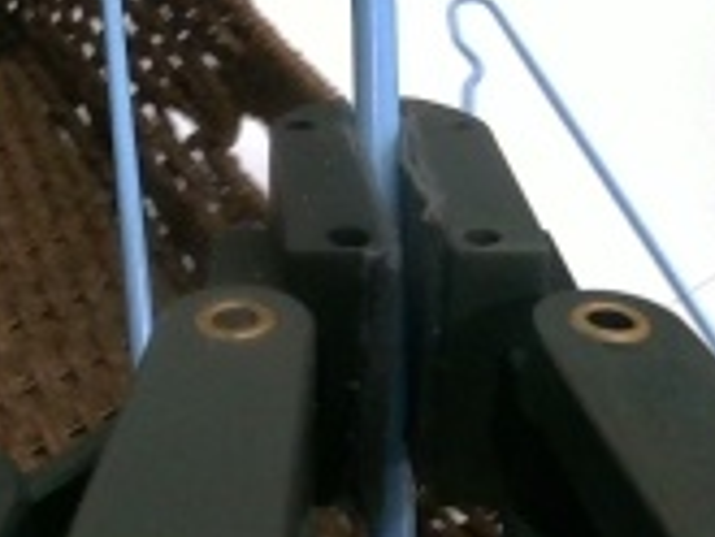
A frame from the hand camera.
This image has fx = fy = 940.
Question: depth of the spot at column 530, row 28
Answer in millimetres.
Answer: 538 mm

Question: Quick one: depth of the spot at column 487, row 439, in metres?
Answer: 0.089 m

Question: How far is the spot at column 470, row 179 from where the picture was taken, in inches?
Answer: 3.8 in

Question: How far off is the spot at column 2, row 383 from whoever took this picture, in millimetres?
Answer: 288 mm

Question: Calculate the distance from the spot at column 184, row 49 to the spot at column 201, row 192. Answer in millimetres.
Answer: 46 mm

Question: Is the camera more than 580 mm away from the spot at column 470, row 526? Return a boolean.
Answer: False

